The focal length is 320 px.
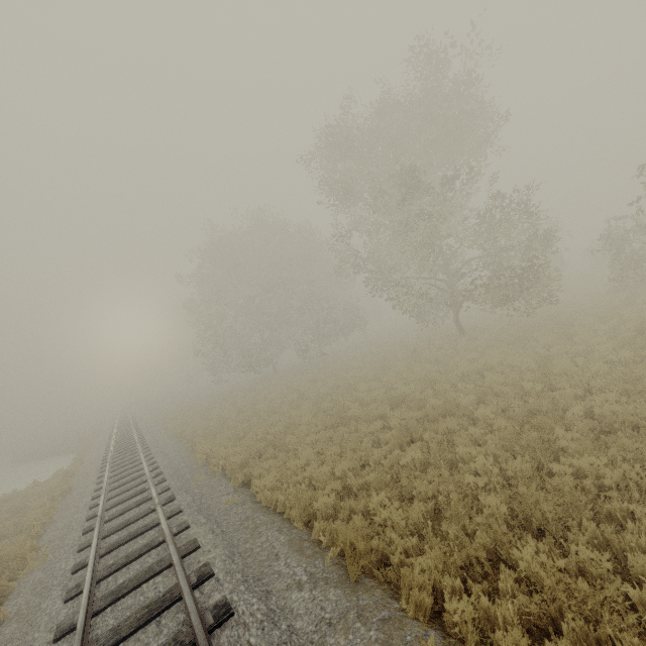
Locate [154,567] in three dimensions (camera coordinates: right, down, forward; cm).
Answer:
(-342, 498, 657)

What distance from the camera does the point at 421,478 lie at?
24.2 ft

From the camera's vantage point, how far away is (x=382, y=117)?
19.8 meters

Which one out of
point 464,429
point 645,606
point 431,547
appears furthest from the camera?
point 464,429

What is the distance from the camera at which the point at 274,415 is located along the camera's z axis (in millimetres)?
16672

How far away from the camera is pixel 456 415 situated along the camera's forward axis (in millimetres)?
9508

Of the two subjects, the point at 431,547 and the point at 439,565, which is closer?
the point at 439,565

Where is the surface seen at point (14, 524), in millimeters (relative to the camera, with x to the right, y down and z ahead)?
(-13858, 9050, 14516)

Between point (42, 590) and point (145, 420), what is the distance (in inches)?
1202

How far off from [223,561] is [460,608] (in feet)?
14.2

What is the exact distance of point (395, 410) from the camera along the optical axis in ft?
41.6

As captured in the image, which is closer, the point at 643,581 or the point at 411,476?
the point at 643,581

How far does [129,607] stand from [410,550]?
5.07 metres

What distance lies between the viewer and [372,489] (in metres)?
7.18

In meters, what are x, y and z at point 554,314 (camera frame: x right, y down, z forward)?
(12.98, -0.48, 18.09)

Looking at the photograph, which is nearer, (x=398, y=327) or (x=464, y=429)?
(x=464, y=429)

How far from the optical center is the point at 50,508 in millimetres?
14633

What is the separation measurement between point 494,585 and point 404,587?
4.21 feet

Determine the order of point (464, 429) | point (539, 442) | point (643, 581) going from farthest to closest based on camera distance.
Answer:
point (464, 429)
point (539, 442)
point (643, 581)

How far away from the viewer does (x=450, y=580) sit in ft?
14.9
